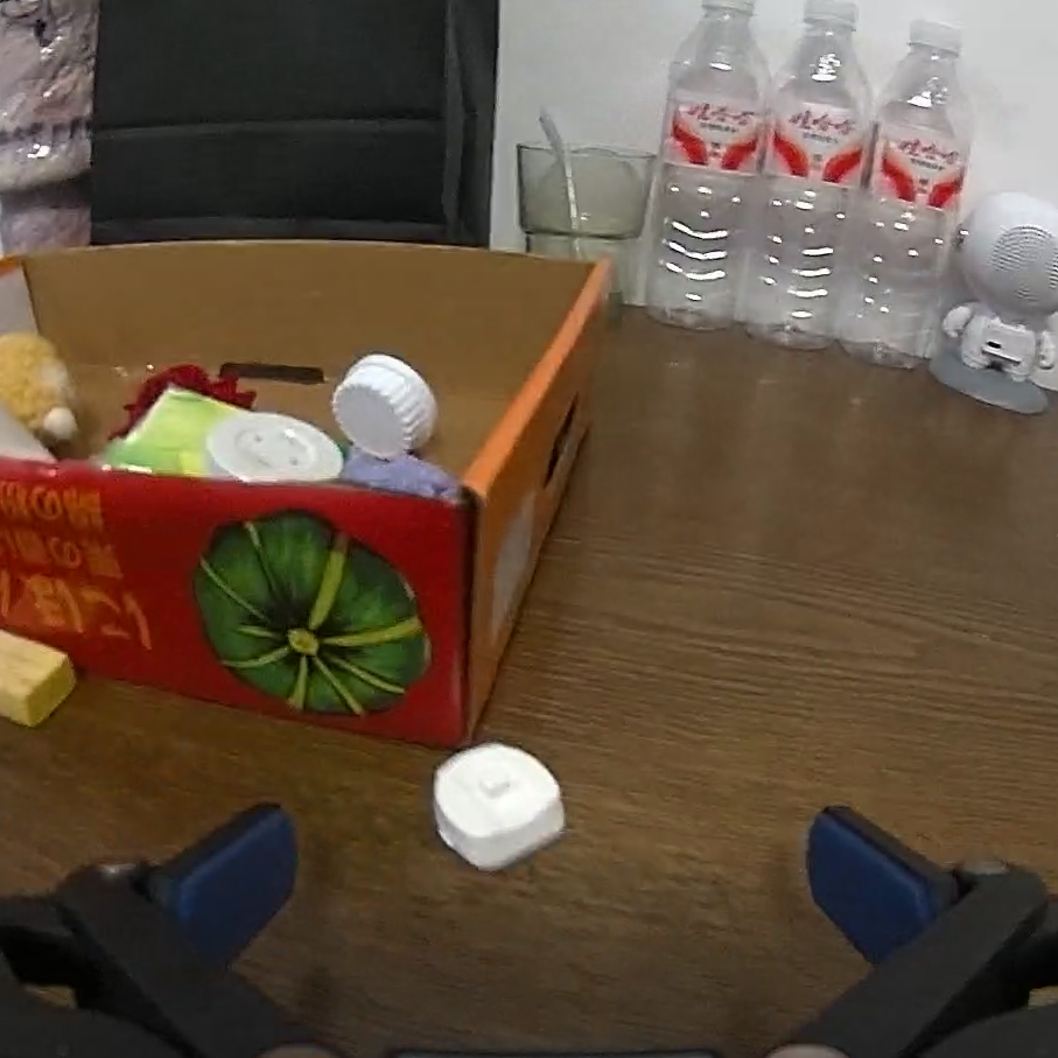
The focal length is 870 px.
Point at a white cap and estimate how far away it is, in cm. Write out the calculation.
Location: (380, 401)
Endpoints: (344, 378), (428, 439)
Size in pixels = √((428 - 344)² + (439 - 378)²) = 104 px
Real size ≈ 4.0 cm
Depth = focal length × real size / size in pixels = 870 × 4.0 / 104 = 33.5 cm
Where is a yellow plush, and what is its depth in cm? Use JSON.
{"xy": [18, 365], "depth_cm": 30.0}
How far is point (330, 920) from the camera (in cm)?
17.0
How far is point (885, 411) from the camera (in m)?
0.443
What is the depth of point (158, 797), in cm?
19.1
